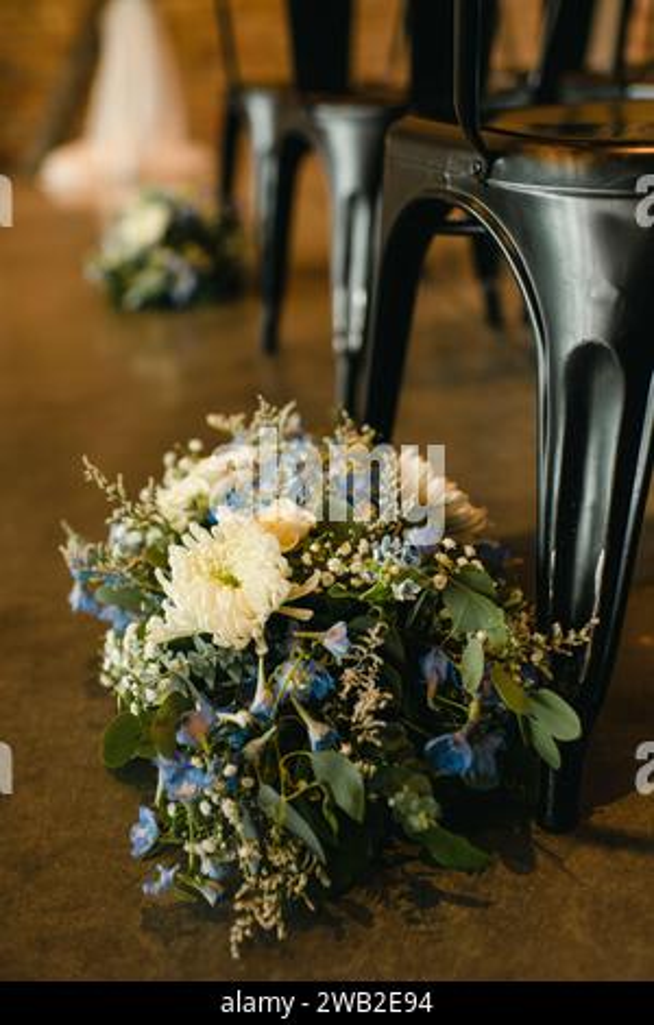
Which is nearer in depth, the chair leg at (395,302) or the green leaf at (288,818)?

the green leaf

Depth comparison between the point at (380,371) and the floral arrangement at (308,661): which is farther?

the point at (380,371)

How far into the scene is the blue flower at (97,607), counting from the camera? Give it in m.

about 1.52 m

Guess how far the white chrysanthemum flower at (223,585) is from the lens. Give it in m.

about 1.32 m

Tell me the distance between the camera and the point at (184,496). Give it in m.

about 1.49 m

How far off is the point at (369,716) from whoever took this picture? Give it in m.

about 1.28 m

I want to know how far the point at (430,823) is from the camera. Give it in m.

about 1.27 m

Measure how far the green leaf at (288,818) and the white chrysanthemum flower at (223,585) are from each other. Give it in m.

about 0.18 m

